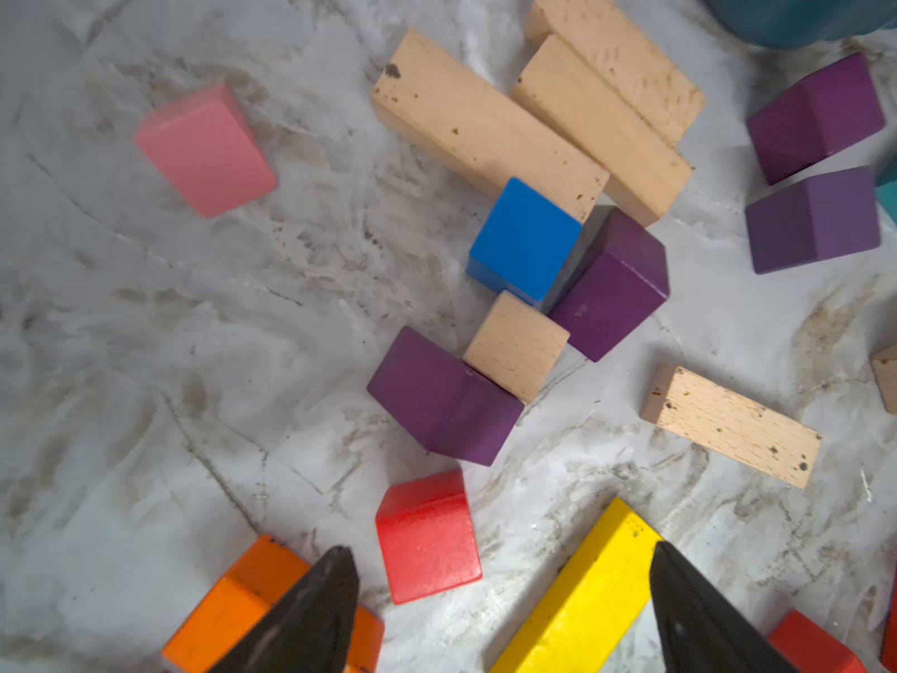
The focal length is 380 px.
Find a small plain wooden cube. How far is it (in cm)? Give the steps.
Pixel: (519, 342)
Edge pixels: (481, 325), (552, 367)
Apparent size = sqrt((552 - 481)^2 + (367 - 325)^2) = 82 px
Actual size ≈ 2.9 cm
Distance = focal length * actual size / apparent size = 380 * 2.9 / 82 = 13.4 cm
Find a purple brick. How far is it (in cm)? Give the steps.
Pixel: (826, 113)
Edge pixels: (797, 82), (833, 153)
Apparent size = sqrt((833 - 797)^2 + (153 - 82)^2) = 80 px
Actual size ≈ 2.9 cm
Distance = focal length * actual size / apparent size = 380 * 2.9 / 80 = 13.8 cm
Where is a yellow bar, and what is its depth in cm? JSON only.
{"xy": [597, 597], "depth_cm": 14.3}
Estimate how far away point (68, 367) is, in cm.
12.8
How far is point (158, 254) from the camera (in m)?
0.132
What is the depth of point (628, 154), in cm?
14.3
